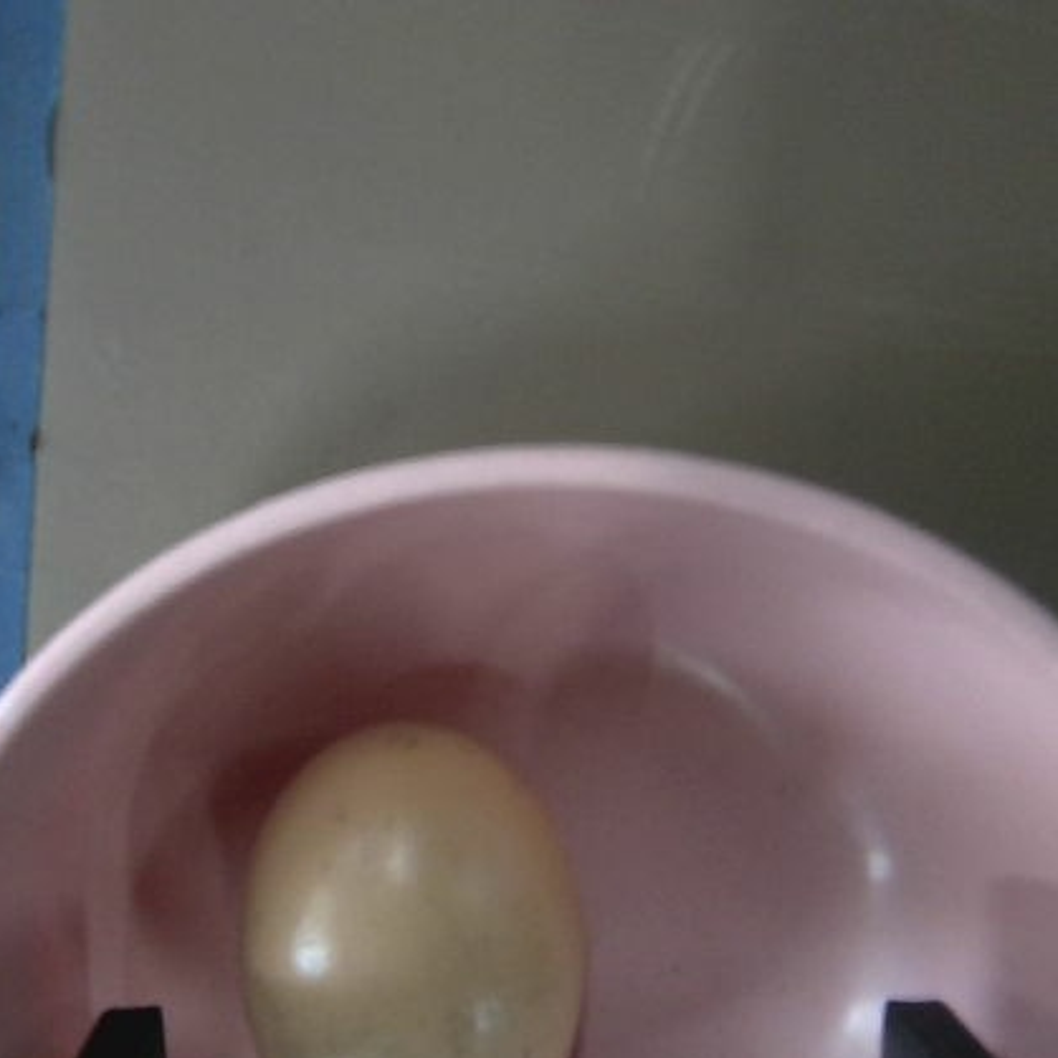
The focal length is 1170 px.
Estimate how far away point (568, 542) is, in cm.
12.1
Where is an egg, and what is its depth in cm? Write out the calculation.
Position in the image: (413, 935)
Edge pixels: (244, 954), (583, 954)
Apparent size = 583 - 244 = 339 px
Actual size: about 4.2 cm
Distance from the camera = focal length * actual size / apparent size = 1170 * 4.2 / 339 = 14.5 cm
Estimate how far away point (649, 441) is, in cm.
15.3
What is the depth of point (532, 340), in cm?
15.0
